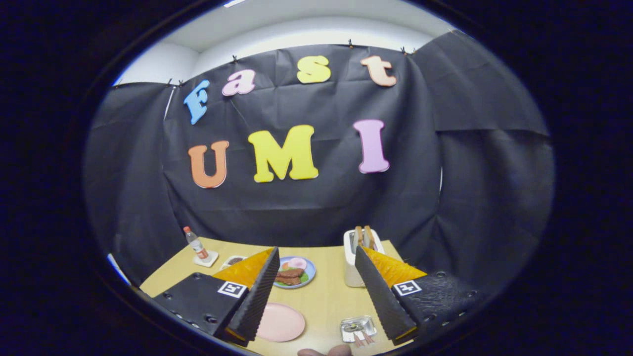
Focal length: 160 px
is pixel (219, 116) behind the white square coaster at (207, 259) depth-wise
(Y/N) Y
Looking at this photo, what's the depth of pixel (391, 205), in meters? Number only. 0.820
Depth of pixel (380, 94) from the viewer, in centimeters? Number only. 75.4
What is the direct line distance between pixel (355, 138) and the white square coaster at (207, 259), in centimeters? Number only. 101.1
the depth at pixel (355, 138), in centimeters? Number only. 78.4
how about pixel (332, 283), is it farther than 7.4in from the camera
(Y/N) Y
